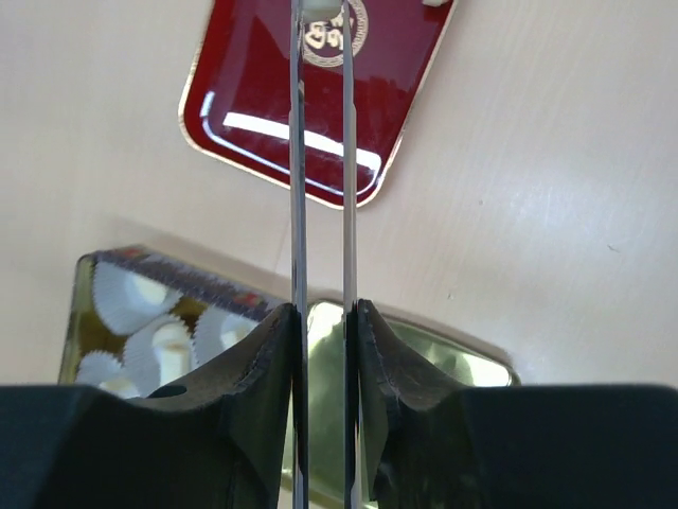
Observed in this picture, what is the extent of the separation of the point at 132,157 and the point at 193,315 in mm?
143

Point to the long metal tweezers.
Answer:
(292,159)

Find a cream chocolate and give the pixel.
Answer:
(321, 6)

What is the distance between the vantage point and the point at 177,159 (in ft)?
1.119

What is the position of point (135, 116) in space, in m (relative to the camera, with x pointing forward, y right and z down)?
(0.341, -0.169, -0.116)

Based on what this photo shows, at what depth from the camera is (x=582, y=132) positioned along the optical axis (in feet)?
0.897

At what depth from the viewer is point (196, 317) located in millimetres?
330

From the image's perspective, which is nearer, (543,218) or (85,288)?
(543,218)

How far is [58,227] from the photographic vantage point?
0.375 m

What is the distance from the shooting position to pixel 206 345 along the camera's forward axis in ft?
1.093

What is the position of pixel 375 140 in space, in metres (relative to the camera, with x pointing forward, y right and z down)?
(0.302, 0.025, -0.085)

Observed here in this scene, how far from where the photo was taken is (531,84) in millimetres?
276

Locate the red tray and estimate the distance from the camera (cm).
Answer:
(265, 95), 31.5 cm

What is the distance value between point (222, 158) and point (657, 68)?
296 mm

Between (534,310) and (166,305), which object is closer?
(534,310)

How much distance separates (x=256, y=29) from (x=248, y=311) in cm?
20.7

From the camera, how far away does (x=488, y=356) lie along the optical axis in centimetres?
31.2

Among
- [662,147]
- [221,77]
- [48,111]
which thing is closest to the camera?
[662,147]

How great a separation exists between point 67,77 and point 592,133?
0.408m

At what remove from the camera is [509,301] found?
0.992 ft
